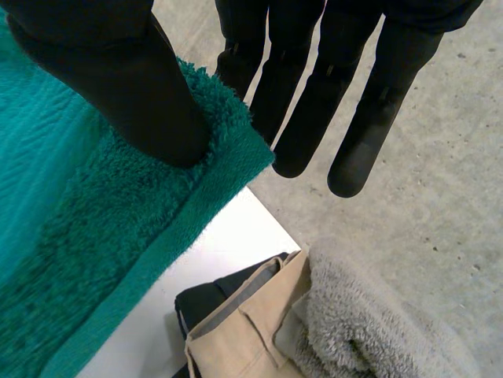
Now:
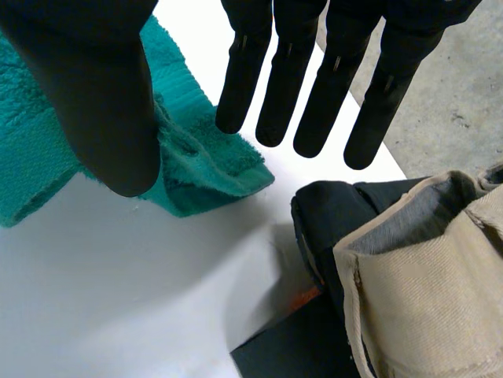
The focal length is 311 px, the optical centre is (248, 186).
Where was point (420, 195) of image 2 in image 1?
[257, 278]
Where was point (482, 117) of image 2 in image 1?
[327, 189]
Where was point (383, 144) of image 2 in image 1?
[269, 213]
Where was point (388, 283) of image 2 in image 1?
[196, 353]
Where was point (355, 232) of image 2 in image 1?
[206, 318]
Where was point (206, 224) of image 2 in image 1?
[122, 328]
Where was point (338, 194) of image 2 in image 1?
[200, 293]
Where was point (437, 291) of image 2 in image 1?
[214, 353]
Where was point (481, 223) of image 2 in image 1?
[244, 312]
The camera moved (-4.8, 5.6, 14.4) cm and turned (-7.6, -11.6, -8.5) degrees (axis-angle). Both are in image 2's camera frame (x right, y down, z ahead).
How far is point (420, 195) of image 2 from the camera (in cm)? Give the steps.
In image 1: (257, 278)
Lens distortion: small
Corrected for the turn = (257, 278) rotated by (7.6, 11.6, 8.5) degrees = (309, 241)
Shift in x = 309 - 420 = -111 px
Pixels from centre = 309 - 248 = 61 px
Depth = (focal length * move right - pixels from centre * move ahead) / shift = (311 * (-4.8) - 61 * 14.4) / (-111) = (-1492.8 - 878.4) / (-111) = -2371.2 / (-111) = 21.4 cm
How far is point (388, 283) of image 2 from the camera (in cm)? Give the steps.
In image 1: (196, 353)
Lens distortion: small
Corrected for the turn = (196, 353) rotated by (7.6, 11.6, 8.5) degrees = (241, 296)
Shift in x = 241 - 388 = -147 px
Pixels from centre = 241 - 248 = -7 px
Depth = (focal length * move right - pixels from centre * move ahead) / shift = (311 * (-4.8) - (-7) * 14.4) / (-147) = (-1492.8 - (-100.8)) / (-147) = -1392 / (-147) = 9.5 cm
